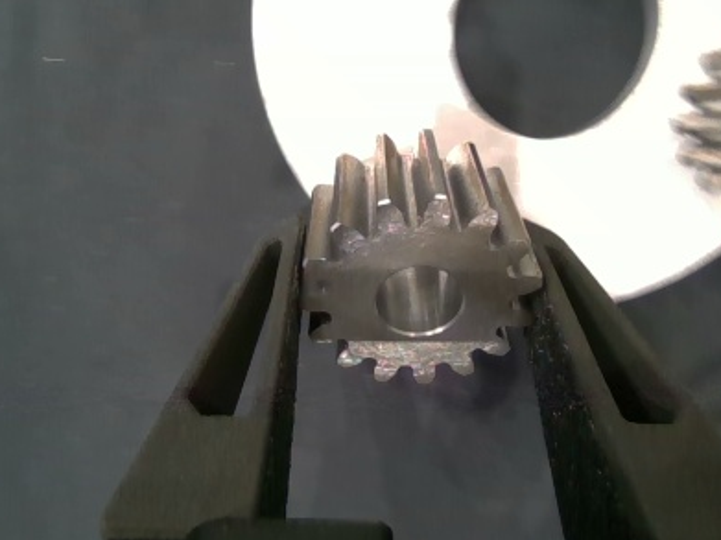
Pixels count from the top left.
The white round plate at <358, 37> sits 6 inches from the camera.
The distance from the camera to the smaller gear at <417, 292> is 4 inches.
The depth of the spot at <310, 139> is 6 inches.
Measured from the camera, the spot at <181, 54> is 6 inches away.
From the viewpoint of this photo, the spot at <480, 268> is 4 inches away.
